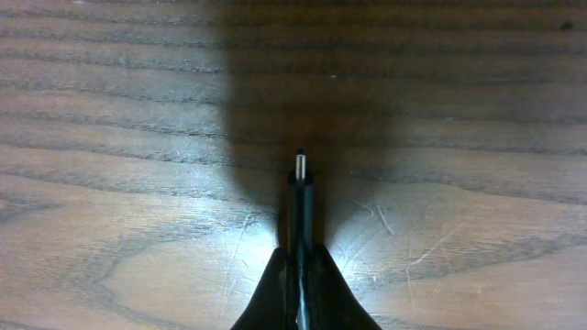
Which is closest to the camera between pixel (492,76) and pixel (295,247)? pixel (492,76)
Quick one: depth of pixel (103,159)? No need to be exact. 3in
Out of pixel (534,33) and pixel (171,263), which is closer in? pixel (534,33)
Under 2in from the camera, pixel (431,250)? nope
Give me the depth of pixel (128,108). No need to be exact. 3in
